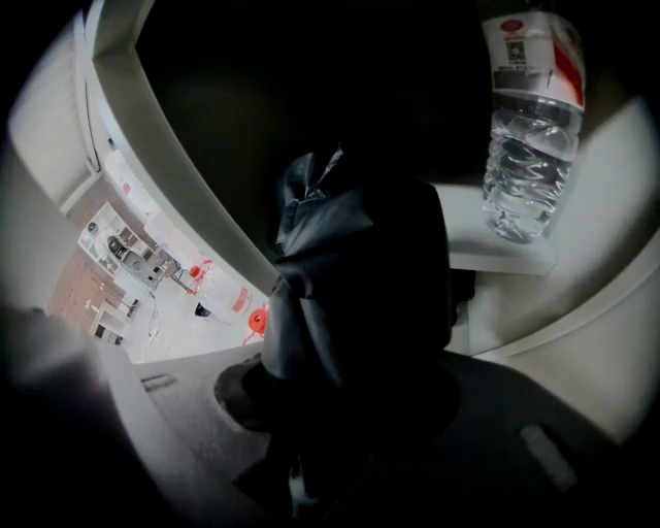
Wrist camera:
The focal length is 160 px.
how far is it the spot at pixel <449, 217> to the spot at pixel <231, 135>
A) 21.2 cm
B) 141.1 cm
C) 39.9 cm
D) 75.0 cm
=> A) 21.2 cm
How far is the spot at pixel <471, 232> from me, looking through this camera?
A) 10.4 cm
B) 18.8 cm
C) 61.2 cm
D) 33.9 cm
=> A) 10.4 cm
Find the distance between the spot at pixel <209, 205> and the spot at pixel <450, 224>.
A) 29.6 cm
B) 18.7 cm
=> B) 18.7 cm
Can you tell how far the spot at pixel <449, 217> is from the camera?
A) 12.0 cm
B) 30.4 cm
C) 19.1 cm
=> A) 12.0 cm
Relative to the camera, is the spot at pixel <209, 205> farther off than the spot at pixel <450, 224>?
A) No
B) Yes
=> A) No
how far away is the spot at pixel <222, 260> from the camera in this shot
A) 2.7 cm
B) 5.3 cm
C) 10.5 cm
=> C) 10.5 cm
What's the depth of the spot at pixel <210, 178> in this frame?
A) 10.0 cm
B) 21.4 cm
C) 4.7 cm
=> A) 10.0 cm
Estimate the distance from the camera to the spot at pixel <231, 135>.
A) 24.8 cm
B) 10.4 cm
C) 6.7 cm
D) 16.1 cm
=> B) 10.4 cm
